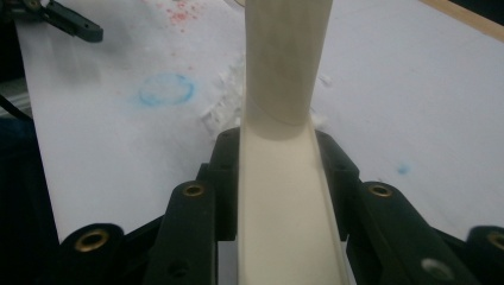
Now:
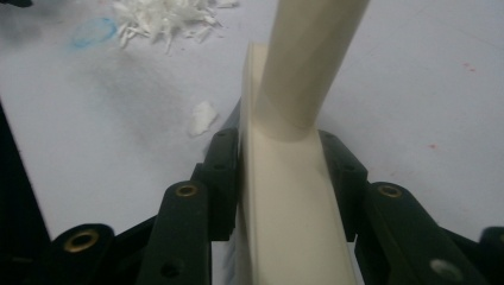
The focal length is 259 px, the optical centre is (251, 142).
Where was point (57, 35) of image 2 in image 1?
[121, 82]
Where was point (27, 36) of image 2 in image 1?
[85, 76]
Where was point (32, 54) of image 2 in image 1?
[88, 100]
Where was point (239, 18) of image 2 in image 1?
[336, 113]
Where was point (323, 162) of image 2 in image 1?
moved
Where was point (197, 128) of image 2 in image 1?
hidden
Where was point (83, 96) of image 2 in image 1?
[151, 174]
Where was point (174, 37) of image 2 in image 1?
hidden
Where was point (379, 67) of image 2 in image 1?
out of view
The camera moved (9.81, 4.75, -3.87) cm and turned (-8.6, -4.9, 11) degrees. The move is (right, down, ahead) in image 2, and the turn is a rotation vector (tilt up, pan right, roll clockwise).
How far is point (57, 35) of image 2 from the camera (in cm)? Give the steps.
Same point in image 1: (121, 82)
Lens distortion: small
Corrected for the turn = (121, 82) rotated by (8.6, 4.9, -11) degrees = (131, 67)
Disparity in x = 131 − 57 = 74 px
Pixels from centre = 131 − 251 = -120 px
Depth = (focal length × move right − pixels from centre × move ahead) ÷ disparity = (259 × 9.81 − (-120) × (-3.87)) ÷ 74 = (2540.79 − 464.4) ÷ 74 = 2076.39 ÷ 74 = 28.1 cm
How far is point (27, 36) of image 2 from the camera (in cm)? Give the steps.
Same point in image 1: (85, 76)
Lens distortion: small
Corrected for the turn = (85, 76) rotated by (8.6, 4.9, -11) degrees = (96, 69)
Disparity in x = 96 − 27 = 69 px
Pixels from centre = 96 − 251 = -155 px
Depth = (focal length × move right − pixels from centre × move ahead) ÷ disparity = (259 × 9.81 − (-155) × (-3.87)) ÷ 69 = (2540.79 − 599.85) ÷ 69 = 1940.94 ÷ 69 = 28.1 cm
